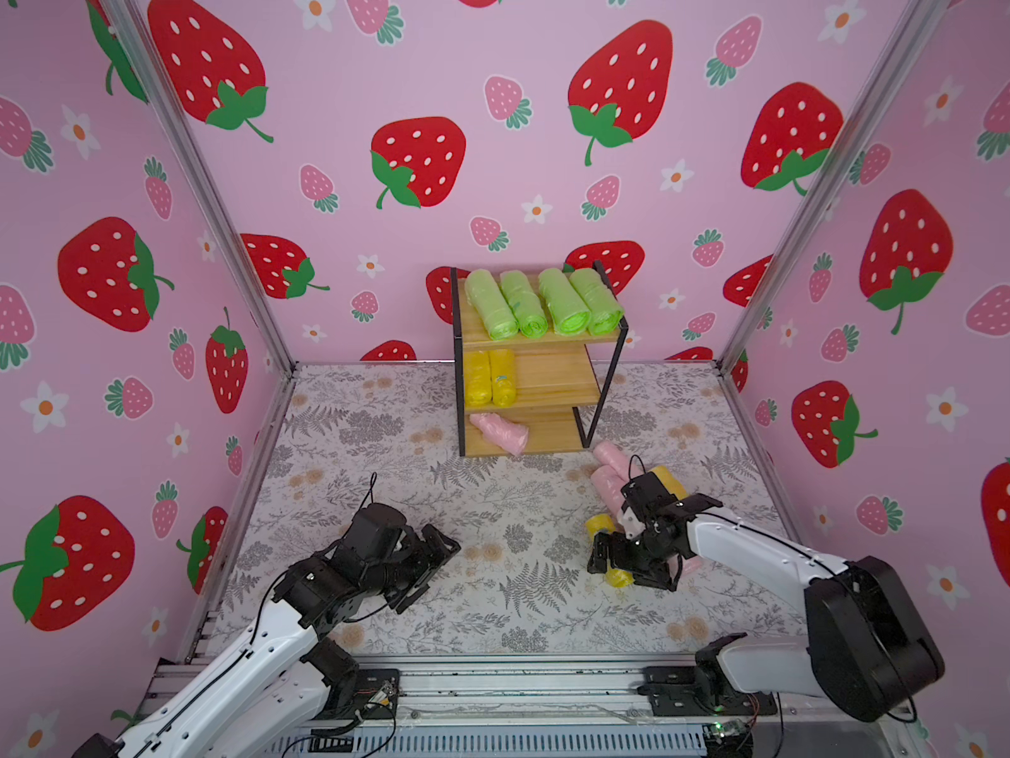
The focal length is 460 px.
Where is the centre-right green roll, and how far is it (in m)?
(603, 311), 0.772 m
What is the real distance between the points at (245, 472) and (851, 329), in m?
1.282
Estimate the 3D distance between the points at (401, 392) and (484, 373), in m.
0.330
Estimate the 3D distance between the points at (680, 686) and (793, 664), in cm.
28.7
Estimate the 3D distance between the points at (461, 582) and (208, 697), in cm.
48.2
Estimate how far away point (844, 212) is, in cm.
88.7
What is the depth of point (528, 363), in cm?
98.6
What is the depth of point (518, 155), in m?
0.869
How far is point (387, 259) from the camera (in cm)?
104.2
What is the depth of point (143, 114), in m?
0.765
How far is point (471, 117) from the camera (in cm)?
82.9
